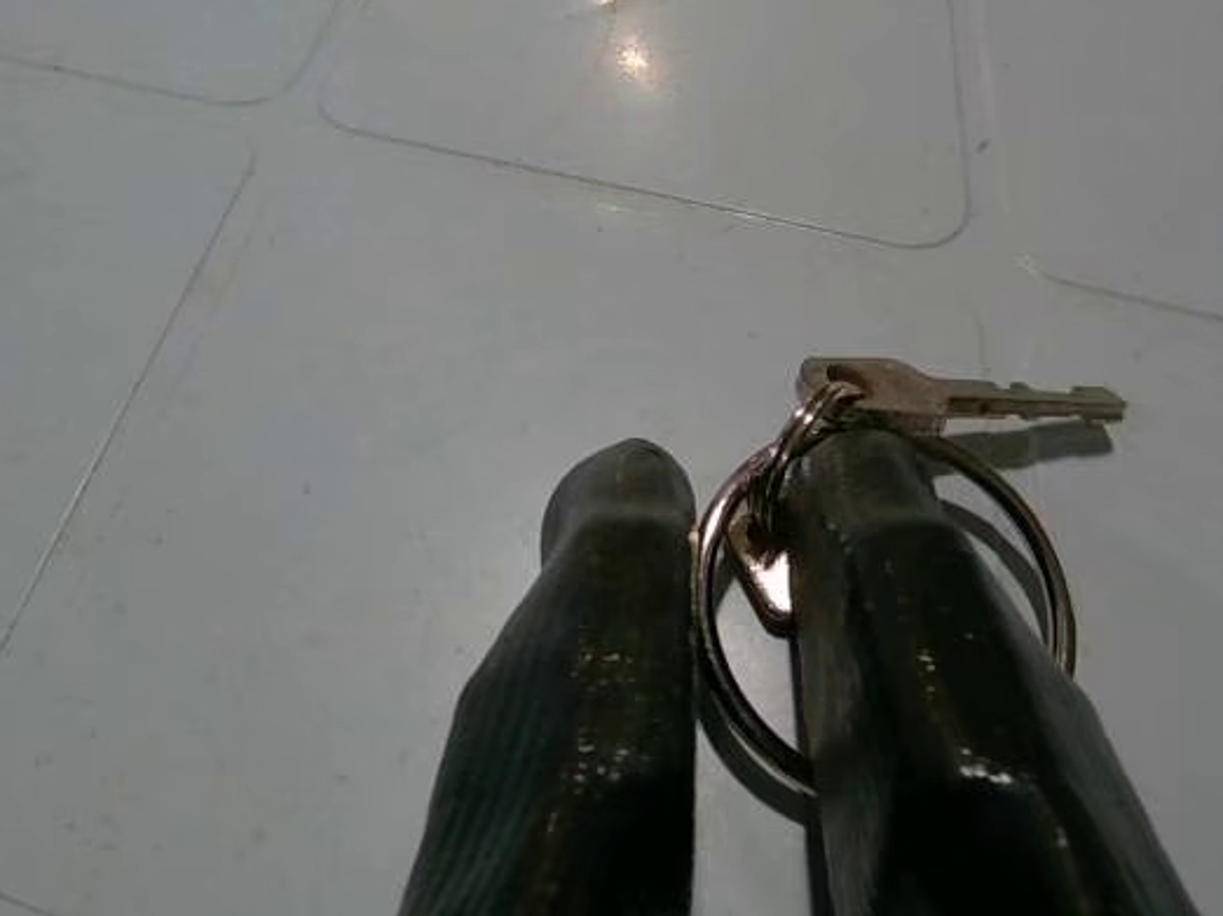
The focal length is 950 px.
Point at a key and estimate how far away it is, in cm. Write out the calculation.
Location: (917, 401)
Edges: (797, 382), (1106, 423)
Apparent size = sqrt((1106 - 797)^2 + (423 - 382)^2) = 312 px
Physical size: about 3.9 cm
Distance = focal length * physical size / apparent size = 950 * 3.9 / 312 = 11.9 cm
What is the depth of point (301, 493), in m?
0.11
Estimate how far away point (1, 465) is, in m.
0.11
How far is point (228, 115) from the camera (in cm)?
14.6
